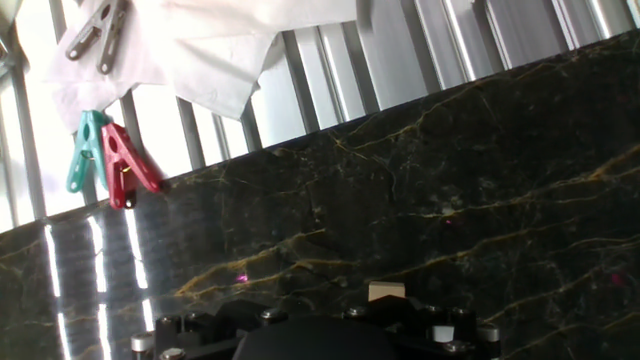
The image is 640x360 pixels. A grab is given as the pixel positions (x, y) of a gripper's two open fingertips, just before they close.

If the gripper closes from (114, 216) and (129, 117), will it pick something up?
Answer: Yes

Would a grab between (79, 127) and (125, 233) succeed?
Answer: No

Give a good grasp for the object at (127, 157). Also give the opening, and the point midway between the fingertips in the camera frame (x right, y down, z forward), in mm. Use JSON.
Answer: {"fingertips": [[110, 222], [126, 111]], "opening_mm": 75, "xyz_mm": [-137, -6, 303]}

